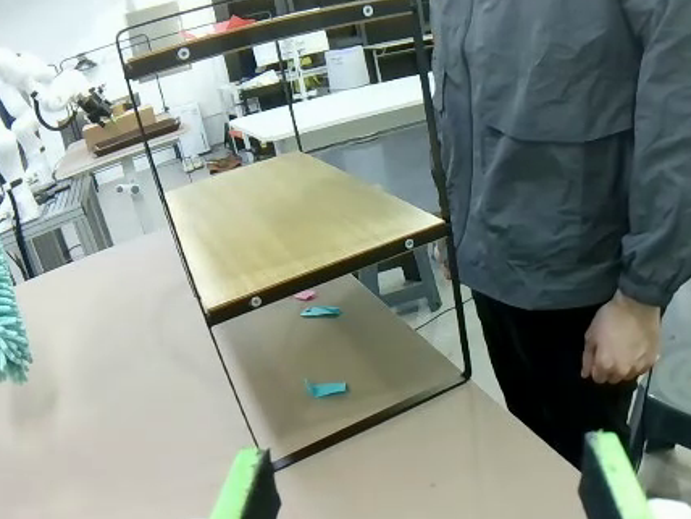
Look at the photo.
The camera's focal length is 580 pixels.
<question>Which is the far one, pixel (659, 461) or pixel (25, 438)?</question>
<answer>pixel (659, 461)</answer>
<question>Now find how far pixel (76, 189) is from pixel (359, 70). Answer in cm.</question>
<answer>377 cm</answer>
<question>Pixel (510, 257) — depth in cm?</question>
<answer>64 cm</answer>
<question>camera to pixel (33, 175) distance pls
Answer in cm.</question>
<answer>262 cm</answer>
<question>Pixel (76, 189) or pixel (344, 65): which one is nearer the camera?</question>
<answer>pixel (76, 189)</answer>
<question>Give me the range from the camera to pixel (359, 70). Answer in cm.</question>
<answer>559 cm</answer>
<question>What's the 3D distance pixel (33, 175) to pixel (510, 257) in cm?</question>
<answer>268 cm</answer>
